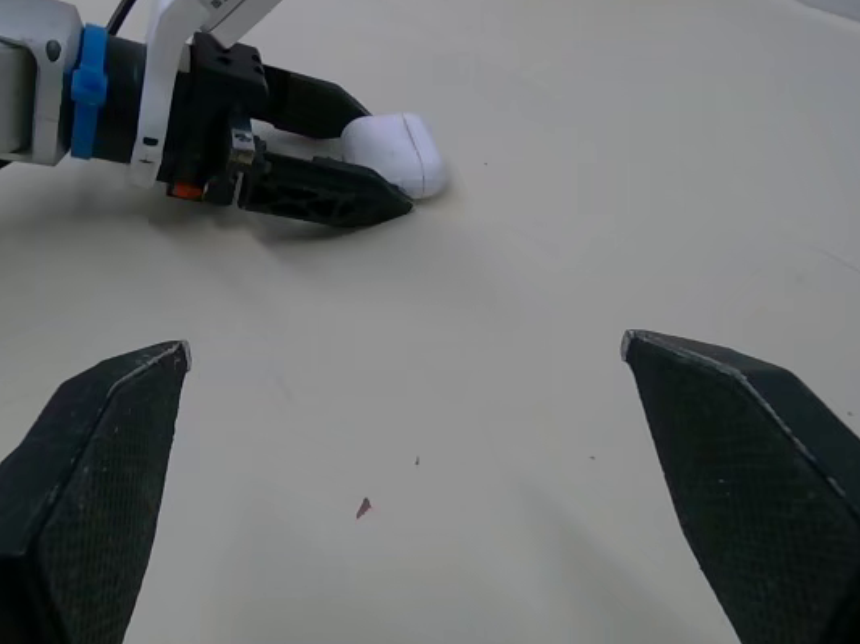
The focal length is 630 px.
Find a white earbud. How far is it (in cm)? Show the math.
Location: (392, 146)
Edges: (353, 121), (448, 176)
Apparent size = sqrt((448 - 353)**2 + (176 - 121)**2) = 110 px
Actual size ~ 5.3 cm
Distance = focal length * actual size / apparent size = 630 * 5.3 / 110 = 30.4 cm
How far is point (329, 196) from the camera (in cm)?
26.1
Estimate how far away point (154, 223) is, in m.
0.28
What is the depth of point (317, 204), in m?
0.27
